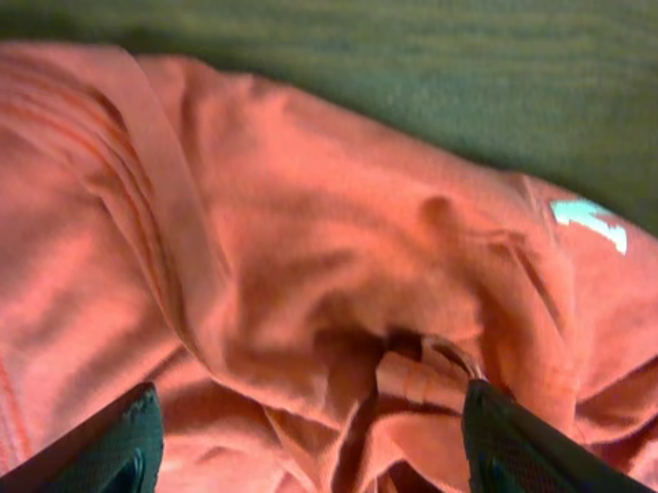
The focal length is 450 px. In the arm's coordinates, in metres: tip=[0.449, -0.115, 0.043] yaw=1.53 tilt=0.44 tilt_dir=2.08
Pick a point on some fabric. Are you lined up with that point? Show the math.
Fabric: at (156, 223)
Where the gripper would land: (270, 344)
Offset right in the picture ≈ -0.027 m
Offset up in the picture ≈ 0.034 m
Picture right, in the arm's axes = (cos(yaw), sin(yaw)) = (cos(1.53), sin(1.53)) = (0.041, 0.999)
Picture up, in the arm's axes = (-sin(yaw), cos(yaw)) = (-0.999, 0.041)
Move = offset right * picture right + offset up * picture up = -0.027 * (0.041, 0.999) + 0.034 * (-0.999, 0.041) = (-0.035, -0.026) m
New position = tip + move = (0.449, -0.115) + (-0.035, -0.026) = (0.414, -0.141) m
Distance to move = sqrt((-0.035)^2 + (-0.026)^2) = 0.044 m
Lined up (within 0.02 m)? 0.044 >= 0.02, so no
